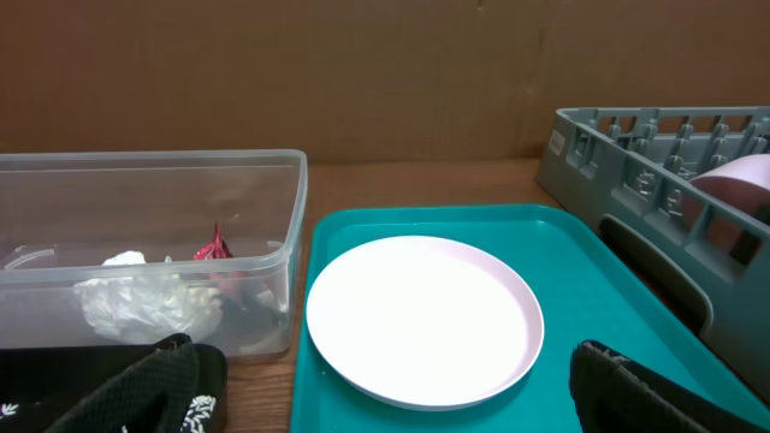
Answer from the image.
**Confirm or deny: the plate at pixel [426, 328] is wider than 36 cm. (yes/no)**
no

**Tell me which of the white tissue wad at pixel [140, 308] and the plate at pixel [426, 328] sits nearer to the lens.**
white tissue wad

